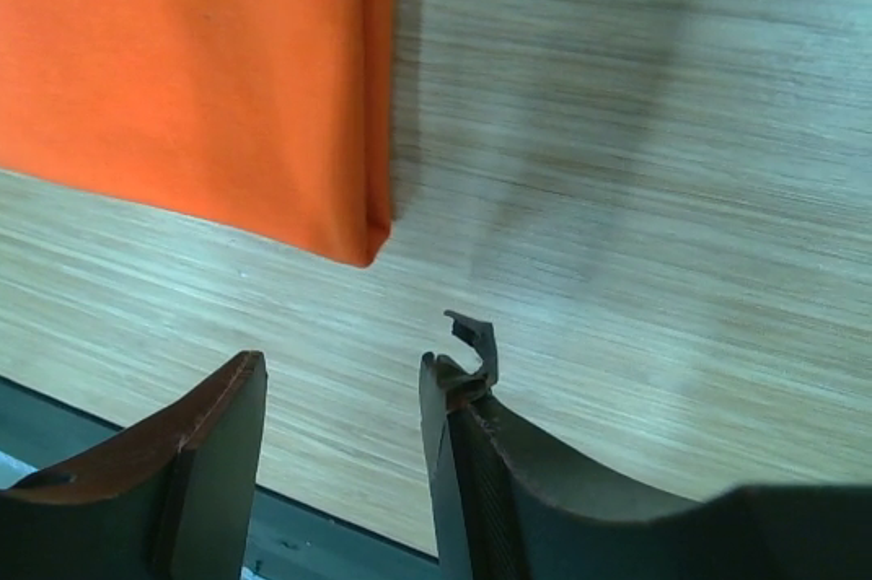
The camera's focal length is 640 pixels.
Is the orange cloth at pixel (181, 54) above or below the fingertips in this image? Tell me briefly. In the image, the orange cloth at pixel (181, 54) is above the fingertips.
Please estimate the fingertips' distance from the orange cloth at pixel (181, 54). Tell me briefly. 7.9 cm away.
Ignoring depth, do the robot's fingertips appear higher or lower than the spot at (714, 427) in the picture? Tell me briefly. The robot's fingertips are higher in the picture.
